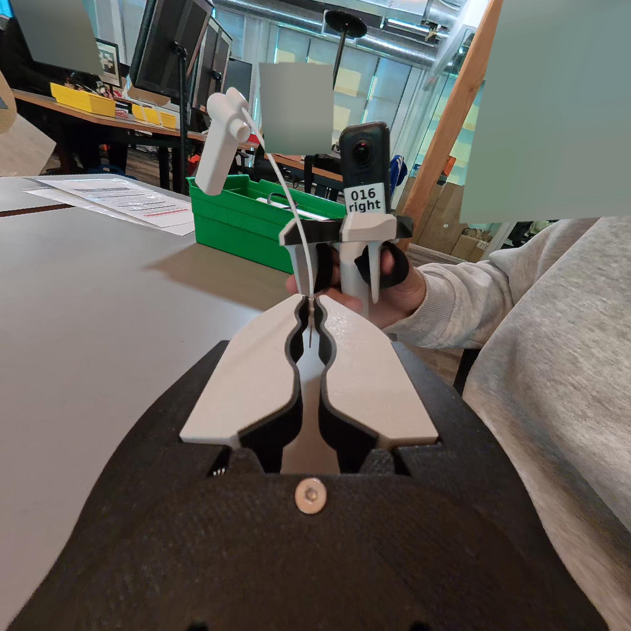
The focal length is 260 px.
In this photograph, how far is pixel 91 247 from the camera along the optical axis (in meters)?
0.363

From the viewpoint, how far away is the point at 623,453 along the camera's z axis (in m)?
0.140

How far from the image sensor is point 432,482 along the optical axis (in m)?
0.056

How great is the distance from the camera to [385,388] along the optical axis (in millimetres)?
76

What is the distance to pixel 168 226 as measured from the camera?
1.624 ft

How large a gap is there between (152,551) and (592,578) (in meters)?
0.237

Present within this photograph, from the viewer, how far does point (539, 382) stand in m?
0.192

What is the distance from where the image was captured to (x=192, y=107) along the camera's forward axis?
1132mm

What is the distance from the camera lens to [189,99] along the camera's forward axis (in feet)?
3.598

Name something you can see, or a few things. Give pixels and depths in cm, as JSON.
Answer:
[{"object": "grey table", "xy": [85, 307], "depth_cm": 26.7}, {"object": "printed sheet", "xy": [112, 201], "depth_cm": 52.2}, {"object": "green plastic bin", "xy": [245, 219], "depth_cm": 41.5}]

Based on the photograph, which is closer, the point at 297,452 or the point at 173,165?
the point at 297,452

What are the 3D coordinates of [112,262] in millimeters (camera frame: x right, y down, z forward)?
(-265, -69, 346)

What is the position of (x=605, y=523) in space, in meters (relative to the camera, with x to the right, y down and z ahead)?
(0.170, 0.122, 0.155)

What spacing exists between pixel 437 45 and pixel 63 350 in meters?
6.655

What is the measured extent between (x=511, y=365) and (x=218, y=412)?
0.258m

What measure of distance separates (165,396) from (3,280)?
344 millimetres

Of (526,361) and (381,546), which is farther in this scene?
(526,361)

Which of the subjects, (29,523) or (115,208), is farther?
(115,208)
